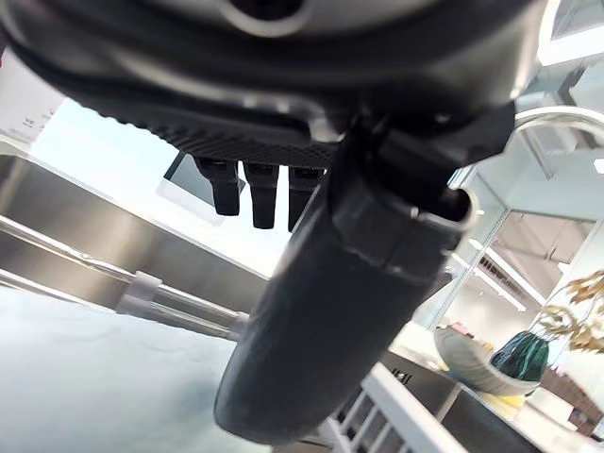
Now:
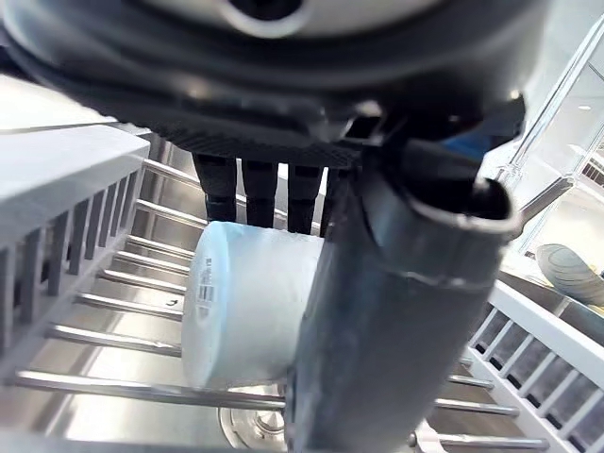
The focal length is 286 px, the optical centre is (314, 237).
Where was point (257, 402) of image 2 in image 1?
out of view
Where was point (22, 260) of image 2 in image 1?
out of view
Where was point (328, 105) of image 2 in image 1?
on the gripper
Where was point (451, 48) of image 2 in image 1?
on the gripper
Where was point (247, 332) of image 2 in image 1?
out of view
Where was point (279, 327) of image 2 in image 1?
out of view
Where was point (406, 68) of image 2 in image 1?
on the gripper
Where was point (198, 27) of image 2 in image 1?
on the gripper
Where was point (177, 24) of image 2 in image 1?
on the gripper
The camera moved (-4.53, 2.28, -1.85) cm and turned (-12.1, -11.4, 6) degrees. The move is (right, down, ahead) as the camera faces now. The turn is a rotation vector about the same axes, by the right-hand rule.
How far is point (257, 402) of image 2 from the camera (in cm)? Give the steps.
Same point in image 1: out of view, so can't triangulate
Depth ≈ 11.7 cm
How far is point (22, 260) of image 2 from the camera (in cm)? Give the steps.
Same point in image 1: out of view, so can't triangulate
Depth ≈ 9.4 cm
